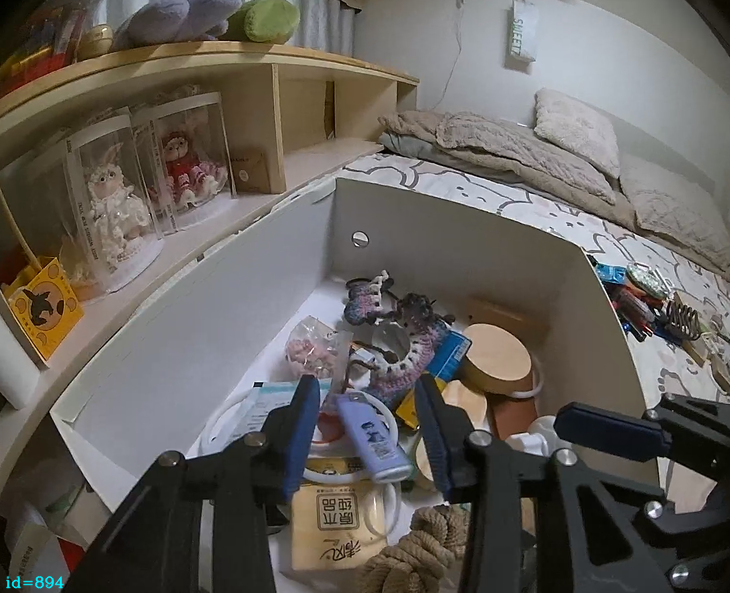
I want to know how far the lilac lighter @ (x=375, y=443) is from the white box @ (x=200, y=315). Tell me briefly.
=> Best guess: 0.130 m.
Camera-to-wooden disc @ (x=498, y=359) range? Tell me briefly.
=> Roughly 0.213 m.
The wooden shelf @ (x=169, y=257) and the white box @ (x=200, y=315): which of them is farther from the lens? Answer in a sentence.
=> The wooden shelf lies farther out.
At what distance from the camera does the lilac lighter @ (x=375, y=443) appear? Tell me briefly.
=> About 0.156 m from the camera.
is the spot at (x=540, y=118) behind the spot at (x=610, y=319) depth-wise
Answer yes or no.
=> Yes
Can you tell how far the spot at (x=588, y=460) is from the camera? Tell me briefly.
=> Roughly 0.121 m from the viewpoint.
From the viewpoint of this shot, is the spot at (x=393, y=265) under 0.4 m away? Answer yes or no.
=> Yes
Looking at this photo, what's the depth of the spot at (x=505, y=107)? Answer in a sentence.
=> The depth is 1.009 m.
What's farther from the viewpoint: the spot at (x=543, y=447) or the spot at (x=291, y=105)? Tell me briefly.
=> Looks like the spot at (x=291, y=105).
